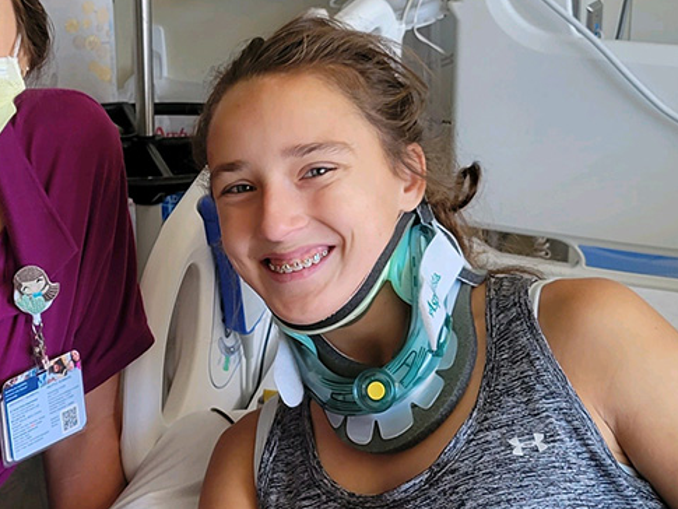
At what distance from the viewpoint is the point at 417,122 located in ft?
4.43

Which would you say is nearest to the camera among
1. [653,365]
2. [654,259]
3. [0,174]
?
[653,365]

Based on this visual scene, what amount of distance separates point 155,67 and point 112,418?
1543 millimetres

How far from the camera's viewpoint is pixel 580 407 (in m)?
1.22

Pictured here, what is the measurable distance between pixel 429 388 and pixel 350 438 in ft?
0.33

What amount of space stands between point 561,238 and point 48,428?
0.91m

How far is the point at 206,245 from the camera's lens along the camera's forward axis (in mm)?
1659

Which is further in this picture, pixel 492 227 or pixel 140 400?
pixel 492 227

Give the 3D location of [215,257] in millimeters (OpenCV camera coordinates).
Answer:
(-162, 5, 1658)

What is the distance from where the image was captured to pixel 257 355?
5.94 ft

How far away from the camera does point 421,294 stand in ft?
4.04

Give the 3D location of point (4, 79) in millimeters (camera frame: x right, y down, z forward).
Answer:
(-362, -191, 1350)

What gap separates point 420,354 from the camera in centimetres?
123

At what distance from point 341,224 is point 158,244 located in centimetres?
51

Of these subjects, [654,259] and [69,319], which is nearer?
[69,319]

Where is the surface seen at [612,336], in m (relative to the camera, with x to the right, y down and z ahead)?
(0.25, 0.08, 1.21)

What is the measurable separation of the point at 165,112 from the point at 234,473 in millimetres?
1145

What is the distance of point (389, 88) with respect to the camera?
133cm

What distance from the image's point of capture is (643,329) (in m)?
1.22

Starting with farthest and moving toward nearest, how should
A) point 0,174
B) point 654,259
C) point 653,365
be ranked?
1. point 654,259
2. point 0,174
3. point 653,365

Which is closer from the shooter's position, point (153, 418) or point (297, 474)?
point (297, 474)

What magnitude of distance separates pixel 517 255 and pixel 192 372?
69 centimetres

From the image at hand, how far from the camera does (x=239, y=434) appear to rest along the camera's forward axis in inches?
55.7
